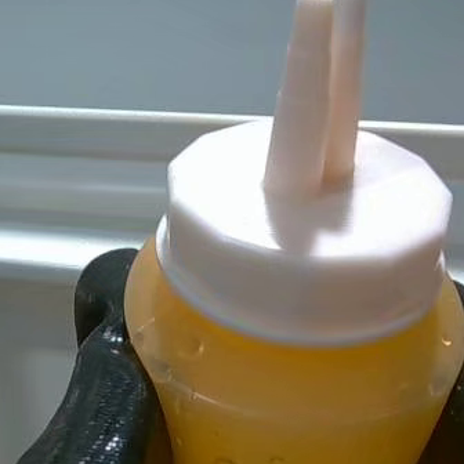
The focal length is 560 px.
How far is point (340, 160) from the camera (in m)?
0.061
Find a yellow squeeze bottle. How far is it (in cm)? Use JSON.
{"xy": [296, 318], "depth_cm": 5.7}
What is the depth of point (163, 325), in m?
0.065
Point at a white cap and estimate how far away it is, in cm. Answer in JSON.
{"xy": [336, 265], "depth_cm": 5.5}
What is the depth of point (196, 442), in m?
0.068
